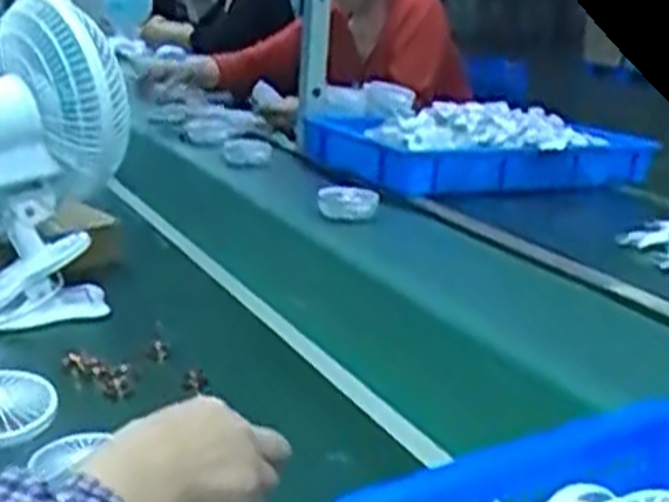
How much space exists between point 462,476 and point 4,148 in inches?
28.44

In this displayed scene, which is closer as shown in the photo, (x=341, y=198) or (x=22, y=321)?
(x=22, y=321)

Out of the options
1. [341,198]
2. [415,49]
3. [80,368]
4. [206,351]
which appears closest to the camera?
[80,368]

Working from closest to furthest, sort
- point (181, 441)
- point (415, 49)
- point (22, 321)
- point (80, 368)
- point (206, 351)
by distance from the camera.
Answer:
1. point (181, 441)
2. point (80, 368)
3. point (22, 321)
4. point (206, 351)
5. point (415, 49)

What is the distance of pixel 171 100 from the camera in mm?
2516

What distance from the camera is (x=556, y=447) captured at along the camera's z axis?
23.04 inches

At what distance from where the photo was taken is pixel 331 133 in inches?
68.58

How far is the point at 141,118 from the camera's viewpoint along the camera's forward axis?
97.89 inches

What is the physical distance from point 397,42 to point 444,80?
16.7 cm

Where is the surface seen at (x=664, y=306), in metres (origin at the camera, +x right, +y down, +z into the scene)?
(0.387, 0.065, 1.196)

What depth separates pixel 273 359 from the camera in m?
1.171

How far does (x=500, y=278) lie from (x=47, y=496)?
1215mm

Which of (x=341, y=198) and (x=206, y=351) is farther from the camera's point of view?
(x=341, y=198)

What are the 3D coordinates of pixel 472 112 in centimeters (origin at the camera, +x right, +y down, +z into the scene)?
(24.6, -24.9, 180.4)

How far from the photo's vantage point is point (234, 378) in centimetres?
115.6

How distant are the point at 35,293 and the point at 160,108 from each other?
1542 millimetres

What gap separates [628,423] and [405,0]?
166.6cm

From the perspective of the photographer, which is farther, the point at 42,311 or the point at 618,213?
the point at 618,213

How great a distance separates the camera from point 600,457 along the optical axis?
586mm

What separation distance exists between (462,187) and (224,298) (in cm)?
64.2

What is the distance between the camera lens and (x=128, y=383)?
2.938 ft

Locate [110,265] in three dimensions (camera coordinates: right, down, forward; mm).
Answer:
(-279, 18, 1226)

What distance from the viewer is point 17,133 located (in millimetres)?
1077
